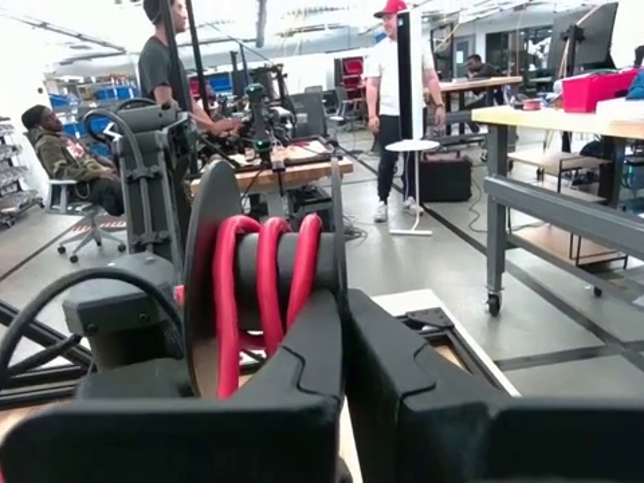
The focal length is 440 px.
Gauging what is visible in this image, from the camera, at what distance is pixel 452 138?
5.058 meters

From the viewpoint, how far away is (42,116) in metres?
3.368

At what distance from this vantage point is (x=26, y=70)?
514.7 cm

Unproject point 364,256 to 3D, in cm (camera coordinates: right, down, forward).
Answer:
(30.4, 11.3, 320.8)

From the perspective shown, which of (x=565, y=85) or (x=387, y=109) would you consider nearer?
(x=565, y=85)

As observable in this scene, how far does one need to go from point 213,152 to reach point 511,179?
1.608m

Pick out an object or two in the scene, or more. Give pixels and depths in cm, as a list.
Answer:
- coil (262, 290): 11.3 cm

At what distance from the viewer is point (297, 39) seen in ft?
17.463

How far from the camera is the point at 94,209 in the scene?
3.636 meters

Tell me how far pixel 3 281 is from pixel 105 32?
12.074 feet

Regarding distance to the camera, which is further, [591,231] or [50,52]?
[50,52]

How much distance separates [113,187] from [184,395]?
12.136ft

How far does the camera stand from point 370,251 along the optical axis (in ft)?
10.882

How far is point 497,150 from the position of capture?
197.4 centimetres

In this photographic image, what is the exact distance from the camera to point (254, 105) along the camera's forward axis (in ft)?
7.455

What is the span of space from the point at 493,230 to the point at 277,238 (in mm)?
2115

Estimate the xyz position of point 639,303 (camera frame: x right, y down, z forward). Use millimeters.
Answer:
(947, 187, 1349)

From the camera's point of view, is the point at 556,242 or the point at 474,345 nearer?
the point at 474,345
